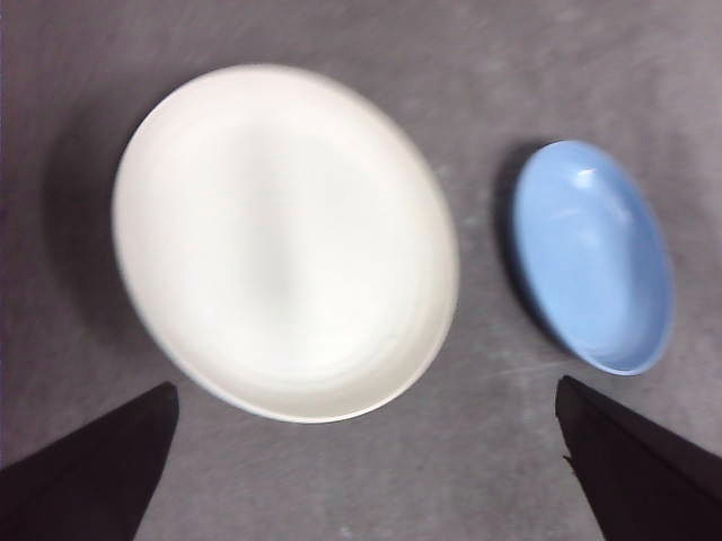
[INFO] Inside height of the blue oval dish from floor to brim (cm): 2.3 centimeters
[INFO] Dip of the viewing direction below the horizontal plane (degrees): 55°
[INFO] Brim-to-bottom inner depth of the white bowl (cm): 2.1 centimeters
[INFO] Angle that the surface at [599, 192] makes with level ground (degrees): 27°
